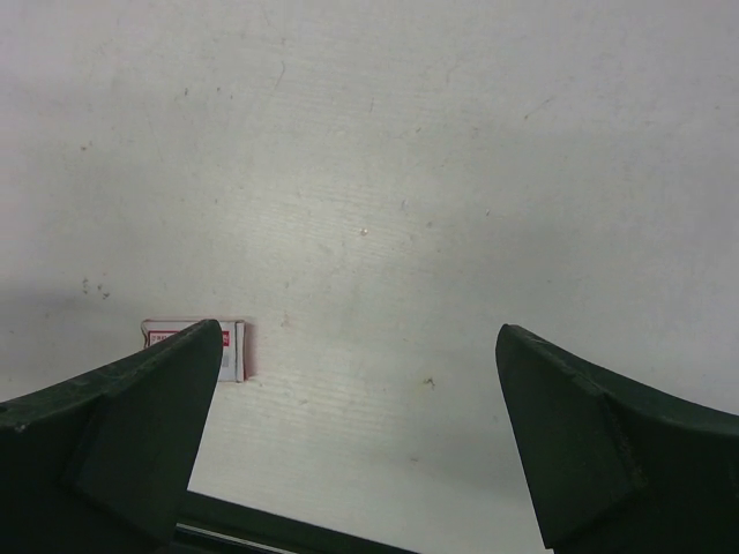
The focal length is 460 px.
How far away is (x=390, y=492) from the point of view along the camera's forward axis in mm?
288

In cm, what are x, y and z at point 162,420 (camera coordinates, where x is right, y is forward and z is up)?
(-4.8, 10.6, -3.4)

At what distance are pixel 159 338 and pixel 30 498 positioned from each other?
261 millimetres

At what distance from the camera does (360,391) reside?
0.964 ft

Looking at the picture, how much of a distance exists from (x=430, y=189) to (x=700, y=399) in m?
0.211

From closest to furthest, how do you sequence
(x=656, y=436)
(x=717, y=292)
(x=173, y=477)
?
(x=656, y=436)
(x=173, y=477)
(x=717, y=292)

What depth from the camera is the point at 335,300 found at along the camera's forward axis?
29.9cm

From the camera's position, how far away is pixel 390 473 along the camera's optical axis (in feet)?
0.948

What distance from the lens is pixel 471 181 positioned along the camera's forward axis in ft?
0.973

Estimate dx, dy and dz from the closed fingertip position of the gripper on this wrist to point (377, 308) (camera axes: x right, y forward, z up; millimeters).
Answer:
(9, 147, -3)

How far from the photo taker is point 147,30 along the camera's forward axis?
0.325m

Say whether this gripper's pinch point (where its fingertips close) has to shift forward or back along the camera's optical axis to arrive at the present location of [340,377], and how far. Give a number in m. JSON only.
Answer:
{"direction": "forward", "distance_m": 0.146}

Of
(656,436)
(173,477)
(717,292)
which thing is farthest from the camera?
(717,292)

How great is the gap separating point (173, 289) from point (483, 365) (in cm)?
21.2

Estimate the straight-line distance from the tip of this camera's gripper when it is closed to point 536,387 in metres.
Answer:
0.058

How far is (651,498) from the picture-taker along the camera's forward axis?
0.070m

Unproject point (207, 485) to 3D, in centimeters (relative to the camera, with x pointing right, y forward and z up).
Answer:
(-10.6, 29.9, -13.9)

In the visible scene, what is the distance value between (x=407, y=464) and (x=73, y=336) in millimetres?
244

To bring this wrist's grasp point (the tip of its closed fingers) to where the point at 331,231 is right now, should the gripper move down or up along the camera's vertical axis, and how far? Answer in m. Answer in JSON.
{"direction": "up", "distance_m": 0.048}

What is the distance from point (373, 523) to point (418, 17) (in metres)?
0.336

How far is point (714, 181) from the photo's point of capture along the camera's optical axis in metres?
0.283

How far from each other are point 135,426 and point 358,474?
0.224m

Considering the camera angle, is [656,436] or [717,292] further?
[717,292]

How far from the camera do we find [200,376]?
130 millimetres

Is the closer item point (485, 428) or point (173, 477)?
point (173, 477)

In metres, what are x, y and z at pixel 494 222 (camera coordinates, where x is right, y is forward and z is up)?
(0.082, 0.294, 0.034)

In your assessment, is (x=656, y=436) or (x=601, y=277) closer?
(x=656, y=436)
